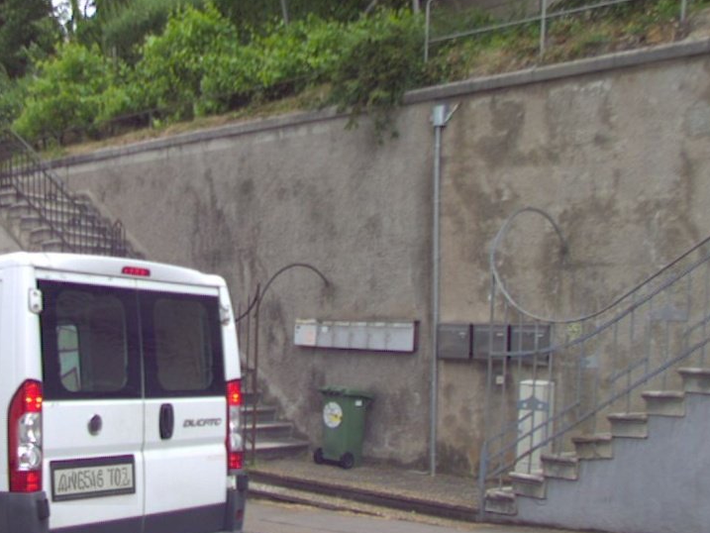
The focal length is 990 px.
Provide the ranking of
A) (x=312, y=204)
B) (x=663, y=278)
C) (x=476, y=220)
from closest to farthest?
1. (x=663, y=278)
2. (x=476, y=220)
3. (x=312, y=204)

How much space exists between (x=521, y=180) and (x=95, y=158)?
23.9 ft

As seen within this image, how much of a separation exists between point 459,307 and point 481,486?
2014 millimetres

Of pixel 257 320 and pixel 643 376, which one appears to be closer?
pixel 257 320

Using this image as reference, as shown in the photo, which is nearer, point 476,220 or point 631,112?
point 631,112

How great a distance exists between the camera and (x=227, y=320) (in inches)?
216

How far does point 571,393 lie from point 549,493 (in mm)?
1733

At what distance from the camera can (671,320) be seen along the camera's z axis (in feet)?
33.1

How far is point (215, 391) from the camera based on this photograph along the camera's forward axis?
208 inches

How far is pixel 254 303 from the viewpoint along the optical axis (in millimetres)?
6508

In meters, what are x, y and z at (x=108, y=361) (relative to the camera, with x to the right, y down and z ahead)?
(-1.19, 0.44, 4.69)

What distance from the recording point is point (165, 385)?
484 cm

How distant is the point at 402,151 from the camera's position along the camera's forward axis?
1180 centimetres

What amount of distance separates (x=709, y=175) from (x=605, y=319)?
1.56 metres

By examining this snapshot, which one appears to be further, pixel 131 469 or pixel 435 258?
pixel 435 258

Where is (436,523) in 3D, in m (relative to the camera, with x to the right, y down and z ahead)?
(0.71, 2.23, 9.00)

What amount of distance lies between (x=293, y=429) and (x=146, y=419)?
1.31m

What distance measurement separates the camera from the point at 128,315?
4694 millimetres

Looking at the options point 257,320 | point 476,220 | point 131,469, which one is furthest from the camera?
point 476,220

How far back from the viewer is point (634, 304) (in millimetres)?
10312

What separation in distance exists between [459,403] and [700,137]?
3447 millimetres

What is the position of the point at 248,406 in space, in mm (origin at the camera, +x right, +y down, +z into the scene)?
(-592, 754, 5485)

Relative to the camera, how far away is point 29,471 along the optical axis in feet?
16.1
